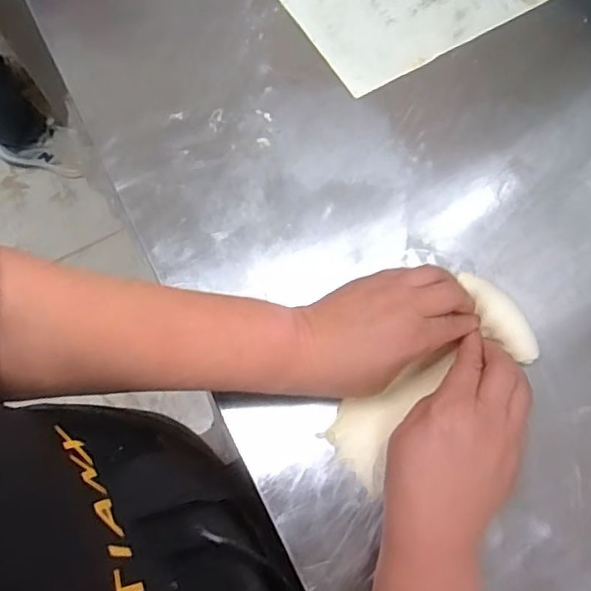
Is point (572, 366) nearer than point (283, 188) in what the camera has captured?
Yes

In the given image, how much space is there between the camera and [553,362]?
0.423 m

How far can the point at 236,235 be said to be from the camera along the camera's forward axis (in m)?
0.461

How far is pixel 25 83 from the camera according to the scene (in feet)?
4.789

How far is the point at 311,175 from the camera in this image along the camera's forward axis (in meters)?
0.472

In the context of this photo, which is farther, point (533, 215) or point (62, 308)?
point (533, 215)

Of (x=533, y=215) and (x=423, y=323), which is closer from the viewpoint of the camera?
(x=423, y=323)

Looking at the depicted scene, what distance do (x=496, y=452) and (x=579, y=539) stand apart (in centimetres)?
9.5

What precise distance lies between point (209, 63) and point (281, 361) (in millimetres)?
303

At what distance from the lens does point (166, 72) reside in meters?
0.528

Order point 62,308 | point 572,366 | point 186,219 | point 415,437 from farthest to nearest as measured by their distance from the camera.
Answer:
point 186,219
point 572,366
point 415,437
point 62,308

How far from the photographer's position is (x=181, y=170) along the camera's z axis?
1.586 ft

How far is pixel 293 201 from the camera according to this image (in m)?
0.467

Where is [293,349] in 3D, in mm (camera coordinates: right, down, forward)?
(-1, 33, 369)

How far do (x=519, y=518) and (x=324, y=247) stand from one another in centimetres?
23.5

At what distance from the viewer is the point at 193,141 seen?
0.493 m

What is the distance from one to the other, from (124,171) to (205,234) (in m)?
0.091

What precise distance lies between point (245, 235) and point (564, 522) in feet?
0.998

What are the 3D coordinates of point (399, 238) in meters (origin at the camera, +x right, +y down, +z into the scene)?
(0.082, -0.045, 0.451)

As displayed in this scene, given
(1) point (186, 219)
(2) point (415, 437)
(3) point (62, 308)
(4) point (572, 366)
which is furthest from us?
(1) point (186, 219)

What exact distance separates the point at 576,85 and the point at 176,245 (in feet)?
1.241

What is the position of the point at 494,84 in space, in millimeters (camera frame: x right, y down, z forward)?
(177, -188, 495)

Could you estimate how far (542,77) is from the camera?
0.499m
